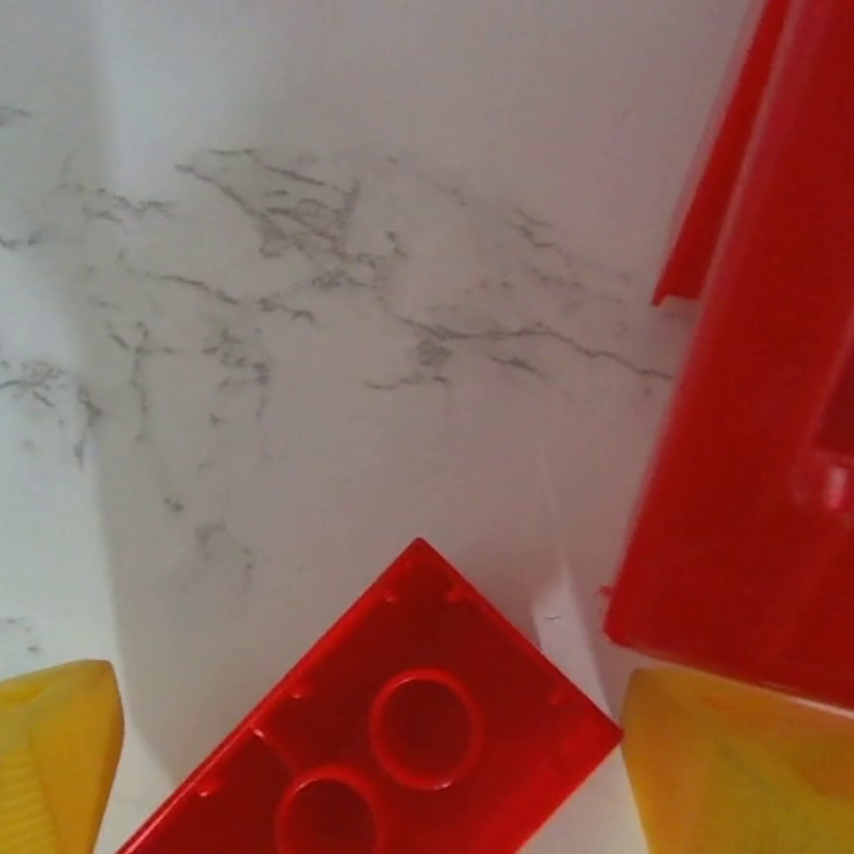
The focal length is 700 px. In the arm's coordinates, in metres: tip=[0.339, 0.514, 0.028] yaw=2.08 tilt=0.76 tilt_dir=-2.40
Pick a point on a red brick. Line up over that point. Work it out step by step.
Red brick: at (388, 741)
Going straight down, the gripper lands at: (374, 703)
Gap right in the image ≈ 0.005 m
Gap up in the image ≈ -0.003 m
Image right, in the arm's axes = (cos(yaw), sin(yaw)) = (cos(2.08), sin(2.08)) = (-0.487, 0.873)
Image up, in the arm's axes = (-sin(yaw), cos(yaw)) = (-0.873, -0.487)
Move = gap right · image right + gap up · image up = 0.005 · (-0.487, 0.873) + (-0.003) · (-0.873, -0.487) = (0.000, 0.006) m
Goal = tip + move = (0.339, 0.514) + (0.000, 0.006) = (0.339, 0.520) m
Distance to move = √(0.000² + 0.006²) = 0.006 m
Lined up already (within 0.02 m)? 0.006 < 0.02, so yes
